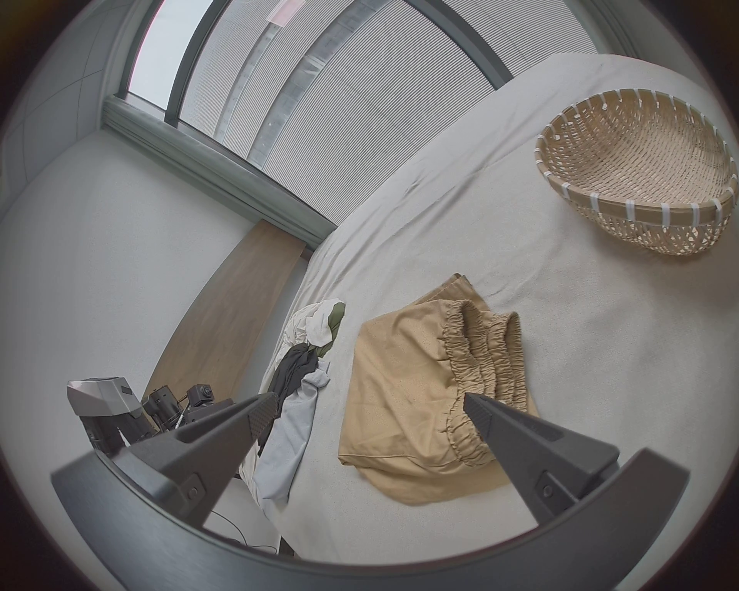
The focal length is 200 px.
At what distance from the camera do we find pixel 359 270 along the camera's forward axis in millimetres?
588

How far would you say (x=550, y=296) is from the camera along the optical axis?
161 millimetres

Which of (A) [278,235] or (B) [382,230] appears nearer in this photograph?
(B) [382,230]

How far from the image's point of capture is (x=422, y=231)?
421 millimetres

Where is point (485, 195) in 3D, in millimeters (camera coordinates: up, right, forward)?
(186, 217, 314)

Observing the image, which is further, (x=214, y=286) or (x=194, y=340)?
(x=214, y=286)

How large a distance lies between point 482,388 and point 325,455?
1.043 feet

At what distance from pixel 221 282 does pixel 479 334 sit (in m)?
1.197

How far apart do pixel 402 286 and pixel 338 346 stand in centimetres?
21.3

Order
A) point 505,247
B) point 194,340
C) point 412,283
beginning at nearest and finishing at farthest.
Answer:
point 505,247 < point 412,283 < point 194,340

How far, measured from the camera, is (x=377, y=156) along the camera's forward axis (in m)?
1.022

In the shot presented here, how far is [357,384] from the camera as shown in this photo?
0.284m

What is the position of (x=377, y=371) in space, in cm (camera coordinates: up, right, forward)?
(-10.2, 1.1, 25.8)

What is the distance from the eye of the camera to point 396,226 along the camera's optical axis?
0.539 meters

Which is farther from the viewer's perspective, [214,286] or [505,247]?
[214,286]

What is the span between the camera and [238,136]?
0.945 meters

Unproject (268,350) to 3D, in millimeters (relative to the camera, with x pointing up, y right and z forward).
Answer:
(-293, -537, 974)

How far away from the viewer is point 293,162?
3.569ft

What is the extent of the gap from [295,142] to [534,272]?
54.08 inches

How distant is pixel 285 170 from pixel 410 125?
2.712 feet

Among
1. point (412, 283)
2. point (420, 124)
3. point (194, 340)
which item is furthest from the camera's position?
point (420, 124)

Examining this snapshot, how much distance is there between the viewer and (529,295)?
18.3 cm

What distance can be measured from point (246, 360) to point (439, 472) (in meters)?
0.995
